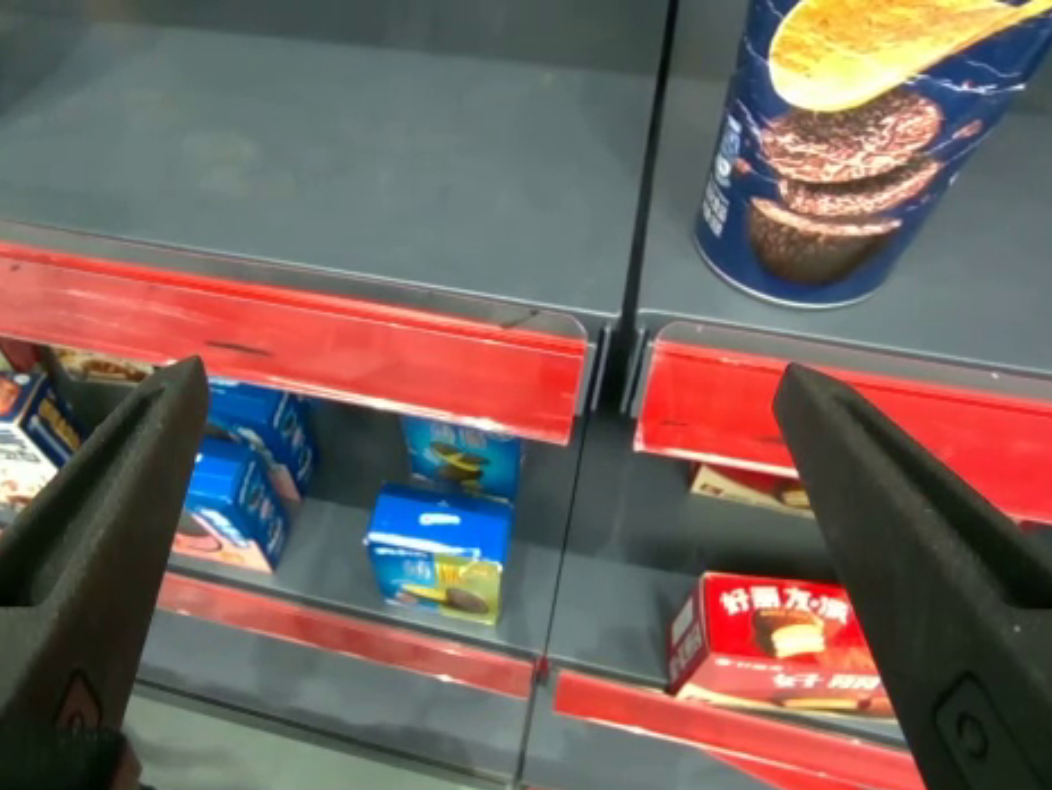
1. Drag the red box at pixel (768, 637) horizontally toward the nearest side edge of the frame. Which of its sides is at the front, left or right?
(A) right (B) left
(A) right
2. Would turning the camera left swing it away from or toward the dark blue can at pixel (878, 82)?
(A) toward (B) away from
(B) away from
